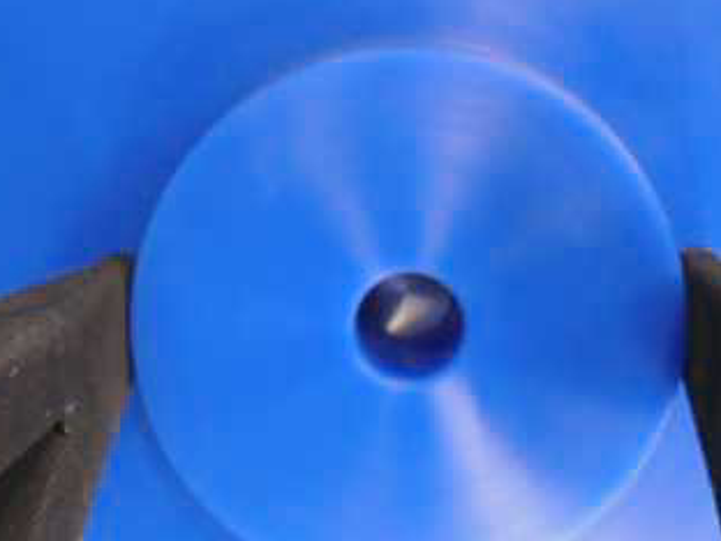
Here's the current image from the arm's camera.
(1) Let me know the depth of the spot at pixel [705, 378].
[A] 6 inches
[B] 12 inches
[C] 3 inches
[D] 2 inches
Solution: A
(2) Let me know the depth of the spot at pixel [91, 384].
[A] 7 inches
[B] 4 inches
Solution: A
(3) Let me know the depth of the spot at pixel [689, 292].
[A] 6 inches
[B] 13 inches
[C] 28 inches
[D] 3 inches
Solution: A
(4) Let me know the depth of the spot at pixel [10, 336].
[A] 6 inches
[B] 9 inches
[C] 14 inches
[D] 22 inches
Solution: A
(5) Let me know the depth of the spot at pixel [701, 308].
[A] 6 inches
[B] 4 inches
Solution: A
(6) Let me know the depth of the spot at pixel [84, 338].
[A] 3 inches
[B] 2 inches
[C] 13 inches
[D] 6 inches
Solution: D
